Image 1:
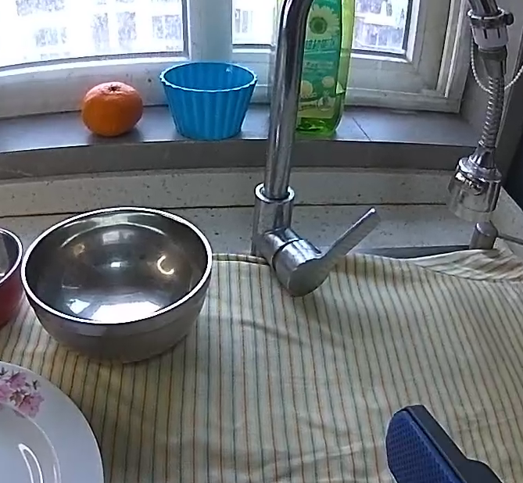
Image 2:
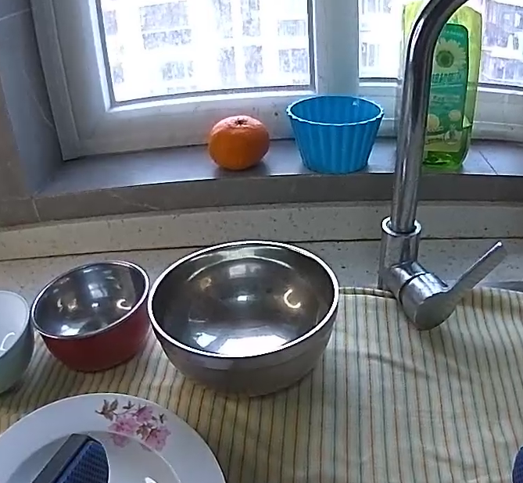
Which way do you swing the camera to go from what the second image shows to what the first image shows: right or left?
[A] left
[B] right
[B] right
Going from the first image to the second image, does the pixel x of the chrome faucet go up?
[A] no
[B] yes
[B] yes
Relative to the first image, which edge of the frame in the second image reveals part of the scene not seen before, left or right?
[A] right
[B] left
[B] left
